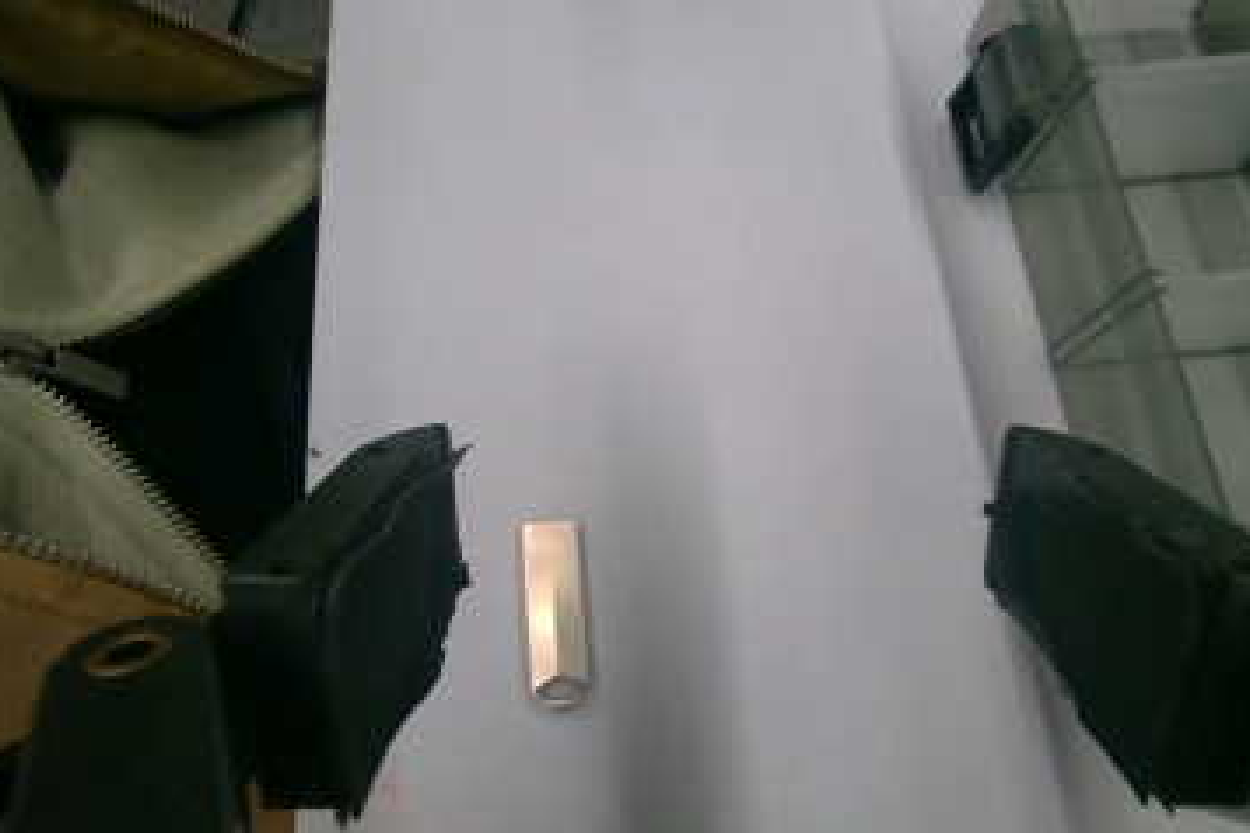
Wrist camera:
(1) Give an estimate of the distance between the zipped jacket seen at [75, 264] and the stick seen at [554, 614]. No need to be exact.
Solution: 18 centimetres.
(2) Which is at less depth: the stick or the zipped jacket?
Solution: The stick.
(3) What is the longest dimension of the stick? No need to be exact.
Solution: 4 centimetres.
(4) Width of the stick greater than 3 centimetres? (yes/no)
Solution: No.
